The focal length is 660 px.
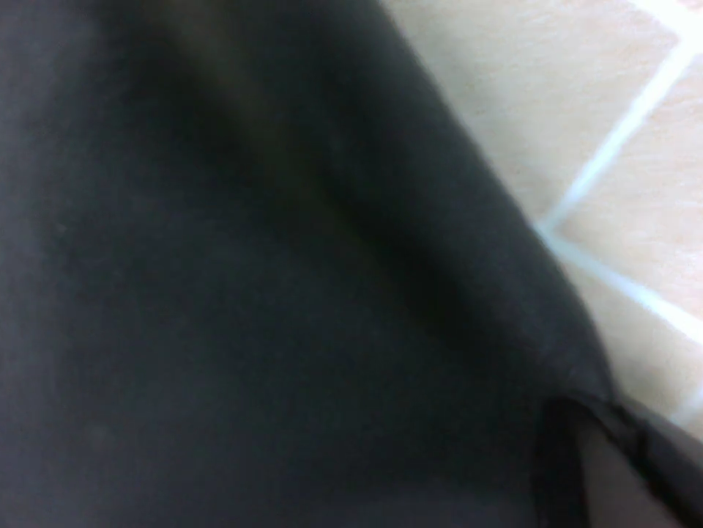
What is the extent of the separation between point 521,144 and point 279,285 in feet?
0.173

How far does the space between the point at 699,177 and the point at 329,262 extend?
67mm

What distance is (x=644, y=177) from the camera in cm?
11.5

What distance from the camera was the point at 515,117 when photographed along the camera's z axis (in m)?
0.114

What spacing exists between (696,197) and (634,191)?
1.0cm

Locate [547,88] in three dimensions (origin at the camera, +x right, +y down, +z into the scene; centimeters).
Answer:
(3.2, -2.9, 11.1)

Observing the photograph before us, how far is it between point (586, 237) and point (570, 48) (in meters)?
0.033

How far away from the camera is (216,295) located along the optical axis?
133 millimetres

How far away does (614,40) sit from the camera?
0.351 ft

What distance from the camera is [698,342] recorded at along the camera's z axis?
12.7 centimetres

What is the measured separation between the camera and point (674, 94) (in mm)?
110

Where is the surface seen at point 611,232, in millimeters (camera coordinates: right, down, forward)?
(47, -6, 120)

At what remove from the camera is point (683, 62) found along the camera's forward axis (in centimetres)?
10.8

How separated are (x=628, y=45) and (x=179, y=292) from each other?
0.092 metres

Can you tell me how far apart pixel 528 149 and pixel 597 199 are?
1.5 cm

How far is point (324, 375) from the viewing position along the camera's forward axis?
0.139 meters

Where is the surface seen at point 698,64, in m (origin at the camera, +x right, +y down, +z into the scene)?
(0.055, -0.032, 0.108)

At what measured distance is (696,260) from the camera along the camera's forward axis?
0.120 meters
